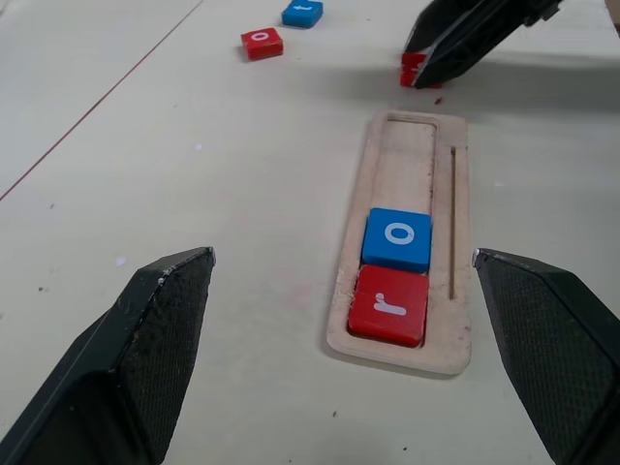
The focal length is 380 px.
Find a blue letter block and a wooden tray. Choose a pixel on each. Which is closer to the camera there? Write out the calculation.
Blue letter block: at (397, 239), depth: about 18.5 cm
Wooden tray: at (414, 164), depth: about 22.7 cm
Compare the depths: 18.5 < 22.7
Answer: blue letter block
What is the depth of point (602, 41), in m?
0.311
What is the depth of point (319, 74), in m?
0.296
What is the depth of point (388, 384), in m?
0.152
